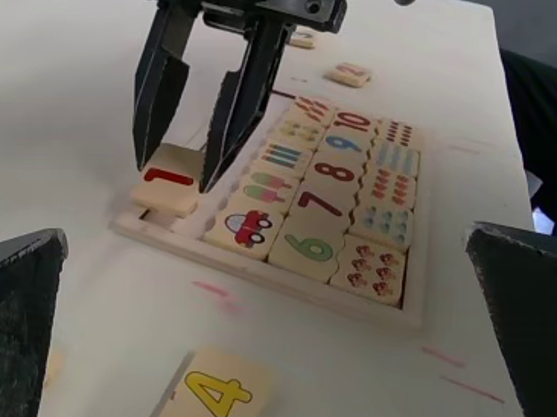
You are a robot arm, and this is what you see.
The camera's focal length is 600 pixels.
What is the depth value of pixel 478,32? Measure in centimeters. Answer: 76.8 centimeters
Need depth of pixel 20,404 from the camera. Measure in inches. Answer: 3.1 inches
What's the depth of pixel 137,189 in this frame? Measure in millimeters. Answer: 256 millimeters
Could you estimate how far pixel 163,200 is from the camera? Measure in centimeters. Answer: 25.3 centimeters
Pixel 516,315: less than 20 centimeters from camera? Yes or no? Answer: yes
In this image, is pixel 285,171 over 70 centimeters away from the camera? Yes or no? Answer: no
